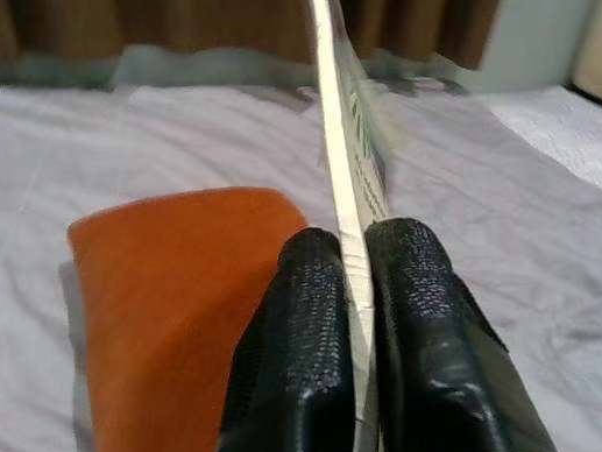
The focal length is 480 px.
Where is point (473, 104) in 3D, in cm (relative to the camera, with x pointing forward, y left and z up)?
(99.6, -37.2, 26.3)

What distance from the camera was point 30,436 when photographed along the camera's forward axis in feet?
1.177

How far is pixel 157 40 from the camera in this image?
862mm

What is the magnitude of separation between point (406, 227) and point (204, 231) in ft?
1.190

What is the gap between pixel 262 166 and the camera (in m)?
0.729

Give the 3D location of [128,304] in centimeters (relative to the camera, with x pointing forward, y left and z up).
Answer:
(35.6, 12.8, -5.8)

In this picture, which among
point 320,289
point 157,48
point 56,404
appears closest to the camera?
point 320,289

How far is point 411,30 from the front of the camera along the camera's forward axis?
2.997ft

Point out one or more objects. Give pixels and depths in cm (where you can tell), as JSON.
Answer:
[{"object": "booklet", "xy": [344, 135]}, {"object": "pillow", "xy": [164, 310], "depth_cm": 33.8}]

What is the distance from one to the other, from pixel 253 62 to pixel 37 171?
46.5cm

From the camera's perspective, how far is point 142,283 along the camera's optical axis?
37.0 cm

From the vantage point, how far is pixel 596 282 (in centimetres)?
54.6

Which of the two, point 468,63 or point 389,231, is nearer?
point 389,231

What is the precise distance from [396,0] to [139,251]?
0.761 metres

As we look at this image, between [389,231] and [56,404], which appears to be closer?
[389,231]

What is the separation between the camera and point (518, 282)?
0.547 m

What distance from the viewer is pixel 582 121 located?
1.018 metres

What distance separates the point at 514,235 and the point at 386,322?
616 millimetres
